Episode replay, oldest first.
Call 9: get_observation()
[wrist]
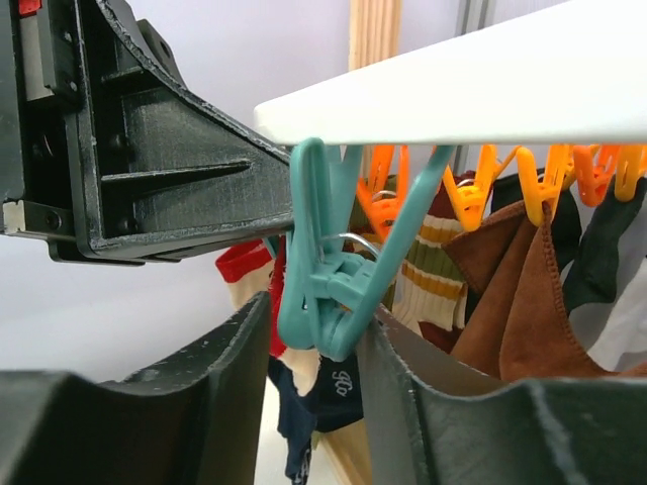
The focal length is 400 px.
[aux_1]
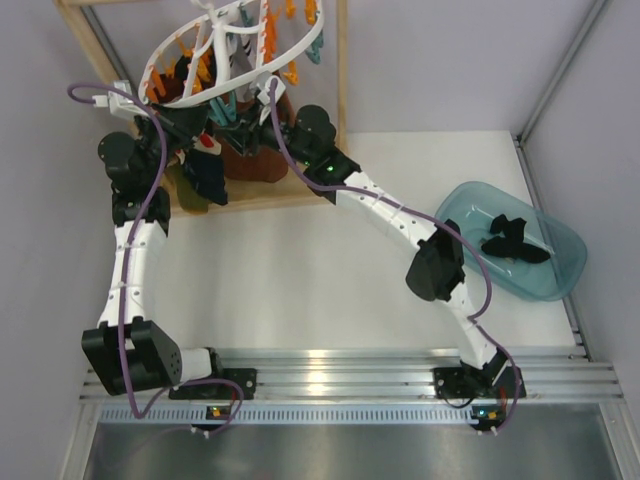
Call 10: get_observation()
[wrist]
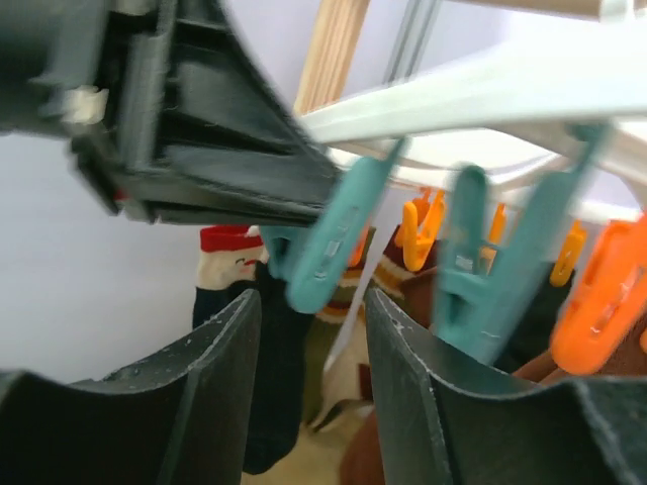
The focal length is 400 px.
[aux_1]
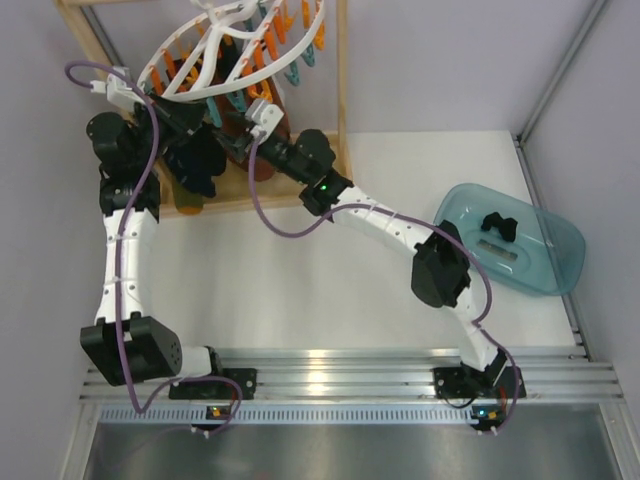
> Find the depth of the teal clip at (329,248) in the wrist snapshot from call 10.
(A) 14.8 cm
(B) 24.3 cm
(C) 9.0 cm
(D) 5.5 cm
A
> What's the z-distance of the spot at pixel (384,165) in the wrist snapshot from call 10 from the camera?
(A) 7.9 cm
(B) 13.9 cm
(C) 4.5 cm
B
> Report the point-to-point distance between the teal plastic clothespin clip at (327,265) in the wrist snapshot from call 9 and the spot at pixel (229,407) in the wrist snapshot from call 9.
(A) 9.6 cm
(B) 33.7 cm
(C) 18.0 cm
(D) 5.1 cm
D
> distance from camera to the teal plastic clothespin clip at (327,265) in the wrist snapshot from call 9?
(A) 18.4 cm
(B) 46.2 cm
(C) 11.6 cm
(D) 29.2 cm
C
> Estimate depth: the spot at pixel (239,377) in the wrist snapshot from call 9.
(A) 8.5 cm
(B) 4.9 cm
A
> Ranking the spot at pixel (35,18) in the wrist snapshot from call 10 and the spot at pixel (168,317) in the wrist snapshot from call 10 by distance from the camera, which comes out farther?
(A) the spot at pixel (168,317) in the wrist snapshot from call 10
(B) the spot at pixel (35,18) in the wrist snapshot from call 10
A
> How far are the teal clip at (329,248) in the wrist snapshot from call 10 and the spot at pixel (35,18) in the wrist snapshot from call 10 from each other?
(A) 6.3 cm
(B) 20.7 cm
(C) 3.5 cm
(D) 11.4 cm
D
